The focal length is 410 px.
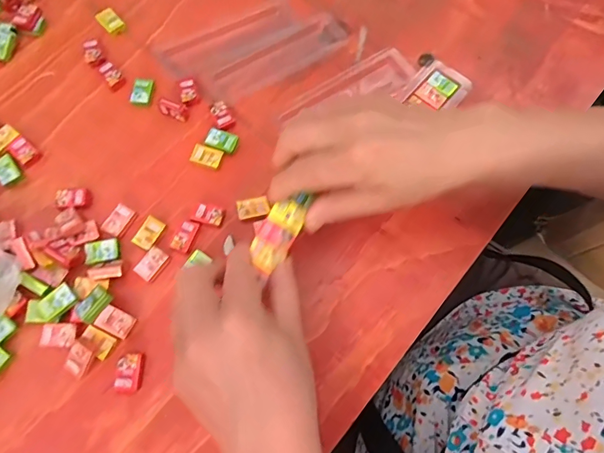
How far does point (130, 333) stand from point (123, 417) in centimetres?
5.8

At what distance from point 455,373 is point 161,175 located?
11.57 inches

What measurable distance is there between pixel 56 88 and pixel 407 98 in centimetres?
31.7

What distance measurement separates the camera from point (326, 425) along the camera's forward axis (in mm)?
284

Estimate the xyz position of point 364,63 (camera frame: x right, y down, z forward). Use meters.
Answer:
(0.058, -0.152, 0.386)

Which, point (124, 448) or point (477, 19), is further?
point (477, 19)

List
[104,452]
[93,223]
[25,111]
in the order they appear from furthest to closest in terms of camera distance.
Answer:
[25,111] > [93,223] > [104,452]

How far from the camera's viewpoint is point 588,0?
0.411 meters

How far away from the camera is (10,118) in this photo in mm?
365

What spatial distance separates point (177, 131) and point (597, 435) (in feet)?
1.169

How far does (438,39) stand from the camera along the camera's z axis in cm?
39.8

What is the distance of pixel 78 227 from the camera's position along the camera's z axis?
323 mm

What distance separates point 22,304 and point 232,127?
215 mm

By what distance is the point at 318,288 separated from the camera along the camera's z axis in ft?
1.075

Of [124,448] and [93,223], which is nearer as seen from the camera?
[124,448]

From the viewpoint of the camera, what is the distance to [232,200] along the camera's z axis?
1.142 ft

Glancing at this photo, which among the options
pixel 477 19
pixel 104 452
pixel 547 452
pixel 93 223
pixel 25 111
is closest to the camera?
pixel 547 452

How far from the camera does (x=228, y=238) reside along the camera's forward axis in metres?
0.330

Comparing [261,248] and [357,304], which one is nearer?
[261,248]

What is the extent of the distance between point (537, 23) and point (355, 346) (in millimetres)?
362

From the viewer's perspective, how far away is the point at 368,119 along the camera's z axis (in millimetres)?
247

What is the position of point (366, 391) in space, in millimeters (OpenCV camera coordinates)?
(47, 119, 299)

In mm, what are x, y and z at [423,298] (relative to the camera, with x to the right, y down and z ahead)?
(94, 56, 320)
